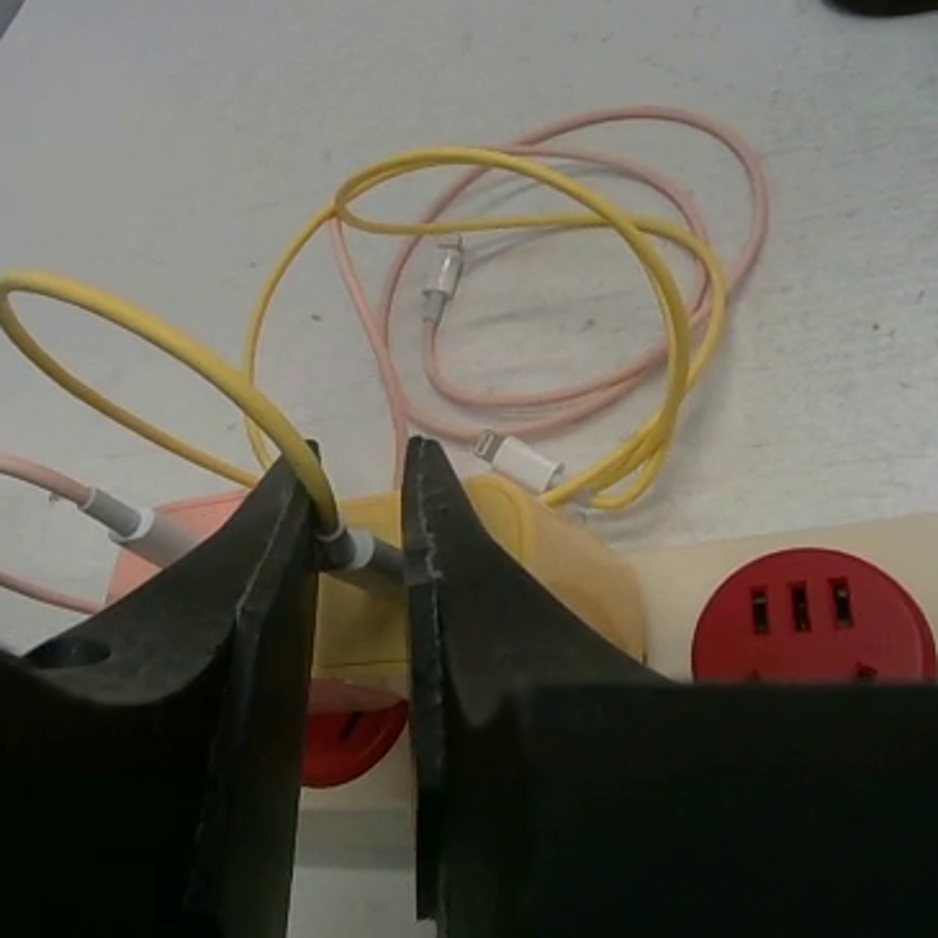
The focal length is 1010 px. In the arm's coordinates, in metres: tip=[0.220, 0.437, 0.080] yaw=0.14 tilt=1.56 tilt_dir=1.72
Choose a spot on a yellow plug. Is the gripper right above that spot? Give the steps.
Yellow plug: pixel (561, 564)
Where the gripper would land: (598, 684)
Offset right in the picture ≈ 0.019 m (as if seen from straight overhead; perspective puts the point's pixel left of the landing spot)
Offset up in the picture ≈ -0.007 m (as if seen from straight overhead; perspective puts the point's pixel above the landing spot)
Picture right, in the arm's axes = (cos(yaw), sin(yaw)) = (cos(0.14), sin(0.14)) = (0.990, 0.140)
Picture up, in the arm's axes = (-sin(yaw), cos(yaw)) = (-0.140, 0.990)
Move = offset right × picture right + offset up × picture up = 0.019 × (0.990, 0.140) + (-0.007) × (-0.140, 0.990) = (0.020, -0.004) m
New position = tip + move = (0.220, 0.437) + (0.020, -0.004) = (0.240, 0.433) m
Distance to move = √(0.020² + (-0.004)²) = 0.02040 m
Lined up (within 0.02 m)? 0.02040 ≥ 0.02, so no
